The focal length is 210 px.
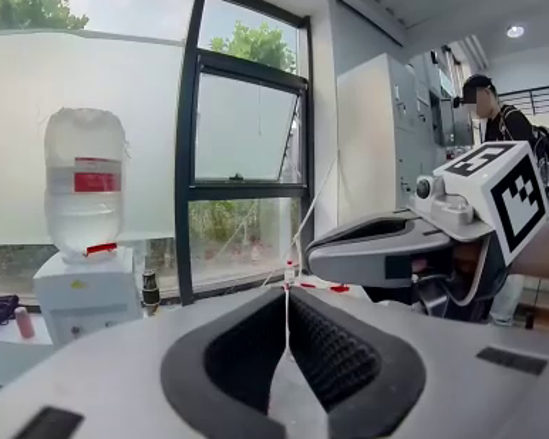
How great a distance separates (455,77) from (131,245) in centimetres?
715.2

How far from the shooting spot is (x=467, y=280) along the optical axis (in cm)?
13.7

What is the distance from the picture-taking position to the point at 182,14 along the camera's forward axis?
0.97m

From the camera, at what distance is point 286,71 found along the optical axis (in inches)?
53.72

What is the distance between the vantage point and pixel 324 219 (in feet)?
5.05

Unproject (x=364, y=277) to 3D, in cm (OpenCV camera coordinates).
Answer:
(6.4, 4.3, 14.7)

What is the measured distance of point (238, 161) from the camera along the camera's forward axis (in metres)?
1.35

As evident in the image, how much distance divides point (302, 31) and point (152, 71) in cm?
127.9

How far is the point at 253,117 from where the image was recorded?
1.35m

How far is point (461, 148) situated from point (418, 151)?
2.135 ft

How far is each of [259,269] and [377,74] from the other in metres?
1.54

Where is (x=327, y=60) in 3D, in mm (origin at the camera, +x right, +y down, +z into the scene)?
(389, -1157, 1273)

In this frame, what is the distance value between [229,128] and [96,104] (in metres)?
0.81

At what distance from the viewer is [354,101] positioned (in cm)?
116.0

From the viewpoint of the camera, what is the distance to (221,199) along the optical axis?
4.291 feet

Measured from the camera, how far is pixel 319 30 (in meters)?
1.29

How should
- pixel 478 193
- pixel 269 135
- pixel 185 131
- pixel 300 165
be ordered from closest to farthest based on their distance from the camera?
pixel 478 193, pixel 185 131, pixel 269 135, pixel 300 165

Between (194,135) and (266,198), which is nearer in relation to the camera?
(194,135)

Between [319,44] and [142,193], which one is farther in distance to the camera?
[319,44]

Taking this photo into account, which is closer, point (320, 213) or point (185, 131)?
point (185, 131)

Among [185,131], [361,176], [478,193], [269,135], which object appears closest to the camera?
[478,193]

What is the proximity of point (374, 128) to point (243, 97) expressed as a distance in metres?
0.87

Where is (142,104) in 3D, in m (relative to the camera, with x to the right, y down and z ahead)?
(-0.771, -0.632, 1.016)
